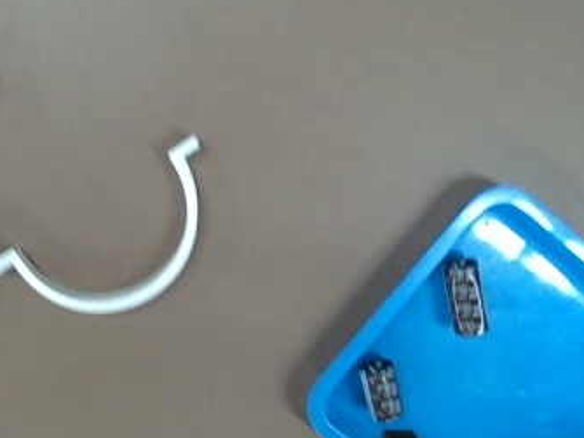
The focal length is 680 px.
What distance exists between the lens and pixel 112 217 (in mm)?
553

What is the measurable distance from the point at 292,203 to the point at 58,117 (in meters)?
0.205

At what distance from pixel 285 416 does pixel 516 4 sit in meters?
0.399

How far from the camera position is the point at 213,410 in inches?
23.43

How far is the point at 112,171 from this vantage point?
54.6 centimetres

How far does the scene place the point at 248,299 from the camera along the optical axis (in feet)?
1.905

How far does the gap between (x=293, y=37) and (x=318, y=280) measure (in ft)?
0.668

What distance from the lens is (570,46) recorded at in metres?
0.578

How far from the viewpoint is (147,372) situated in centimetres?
58.1

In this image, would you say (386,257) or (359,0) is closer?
(359,0)

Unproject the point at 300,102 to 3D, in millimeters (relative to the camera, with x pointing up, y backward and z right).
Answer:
(96, -556, 6)

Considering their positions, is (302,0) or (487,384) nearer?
(302,0)

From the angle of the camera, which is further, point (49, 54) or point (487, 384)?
point (487, 384)

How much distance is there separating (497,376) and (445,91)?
25.5cm

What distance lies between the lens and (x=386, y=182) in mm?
578

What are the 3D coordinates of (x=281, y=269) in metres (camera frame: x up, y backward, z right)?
(-0.043, -0.580, -0.010)

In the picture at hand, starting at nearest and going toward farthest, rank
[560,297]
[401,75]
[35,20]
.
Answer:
[35,20] < [401,75] < [560,297]

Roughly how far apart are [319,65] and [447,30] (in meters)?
0.108

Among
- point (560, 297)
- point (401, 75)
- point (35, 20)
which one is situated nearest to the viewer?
point (35, 20)

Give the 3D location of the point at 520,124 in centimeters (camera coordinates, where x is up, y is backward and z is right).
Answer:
(7.9, -58.4, 18.9)

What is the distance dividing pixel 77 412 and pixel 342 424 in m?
0.232

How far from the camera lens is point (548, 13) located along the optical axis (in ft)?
1.872

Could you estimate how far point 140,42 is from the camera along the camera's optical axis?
0.531 m
